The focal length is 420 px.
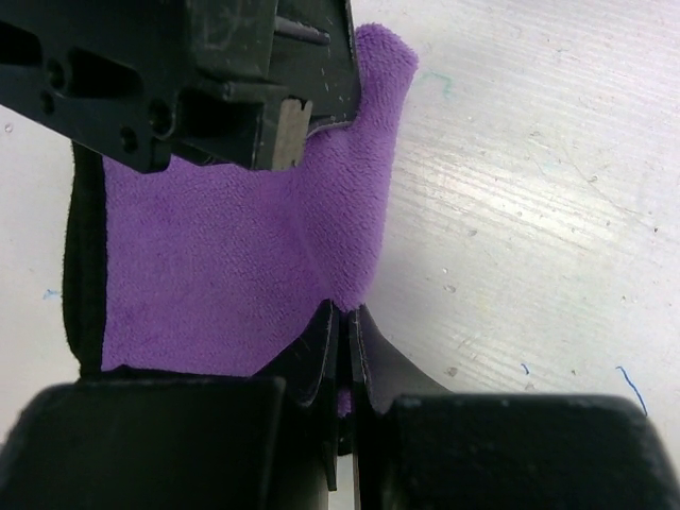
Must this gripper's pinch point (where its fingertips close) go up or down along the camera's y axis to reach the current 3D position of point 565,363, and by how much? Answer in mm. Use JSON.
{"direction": "down", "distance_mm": 25}

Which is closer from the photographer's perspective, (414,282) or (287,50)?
(287,50)

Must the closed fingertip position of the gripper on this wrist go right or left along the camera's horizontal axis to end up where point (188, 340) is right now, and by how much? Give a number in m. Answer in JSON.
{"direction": "left", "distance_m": 0.069}

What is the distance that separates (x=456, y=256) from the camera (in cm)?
17.6

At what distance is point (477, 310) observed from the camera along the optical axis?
0.580 ft

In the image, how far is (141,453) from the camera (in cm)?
3.1

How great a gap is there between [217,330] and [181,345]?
18 mm

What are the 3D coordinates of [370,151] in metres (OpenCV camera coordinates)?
(0.008, -0.038, 0.146)

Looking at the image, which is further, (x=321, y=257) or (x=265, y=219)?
(x=265, y=219)

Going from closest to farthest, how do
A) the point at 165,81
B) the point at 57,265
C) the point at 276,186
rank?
1. the point at 165,81
2. the point at 276,186
3. the point at 57,265

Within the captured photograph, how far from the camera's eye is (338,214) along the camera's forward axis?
143 mm

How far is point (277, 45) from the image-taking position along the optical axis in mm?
90

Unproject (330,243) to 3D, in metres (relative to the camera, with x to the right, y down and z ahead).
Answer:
(-0.006, -0.006, 0.145)

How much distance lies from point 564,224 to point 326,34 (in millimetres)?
123

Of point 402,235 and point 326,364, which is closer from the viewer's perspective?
point 326,364

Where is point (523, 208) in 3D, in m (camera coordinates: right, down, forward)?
(0.072, -0.022, 0.173)

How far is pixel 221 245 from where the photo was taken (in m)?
0.18

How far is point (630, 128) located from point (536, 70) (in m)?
0.04

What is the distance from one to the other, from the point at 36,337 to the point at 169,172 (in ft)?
0.35

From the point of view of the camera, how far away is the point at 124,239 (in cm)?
18.4

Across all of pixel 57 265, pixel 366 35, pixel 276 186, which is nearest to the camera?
pixel 366 35

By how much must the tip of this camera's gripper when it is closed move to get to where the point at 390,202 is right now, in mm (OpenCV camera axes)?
(19, -43, 29)

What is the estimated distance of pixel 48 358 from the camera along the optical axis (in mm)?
197

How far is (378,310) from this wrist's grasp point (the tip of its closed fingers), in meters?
0.04

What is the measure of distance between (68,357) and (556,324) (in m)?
0.22

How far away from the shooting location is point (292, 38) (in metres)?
0.09

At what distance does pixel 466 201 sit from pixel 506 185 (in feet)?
0.06
